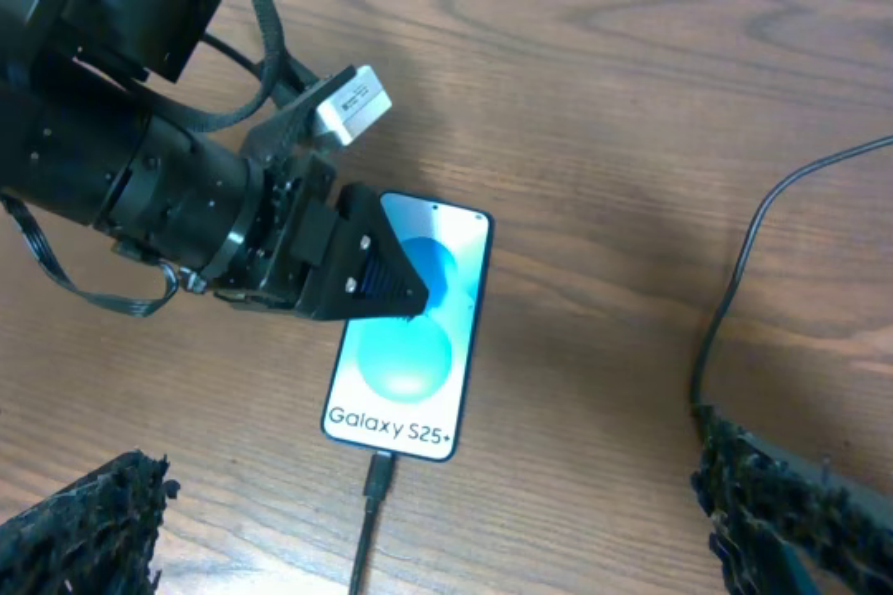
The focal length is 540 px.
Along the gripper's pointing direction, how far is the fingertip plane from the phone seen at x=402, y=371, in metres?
0.188 m
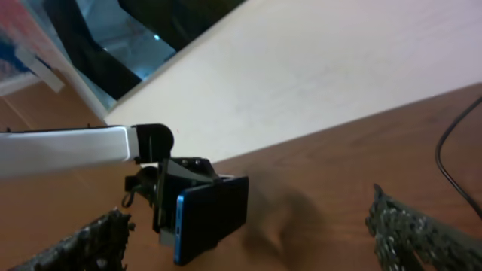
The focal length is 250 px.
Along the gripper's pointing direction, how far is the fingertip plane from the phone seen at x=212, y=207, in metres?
0.145 m
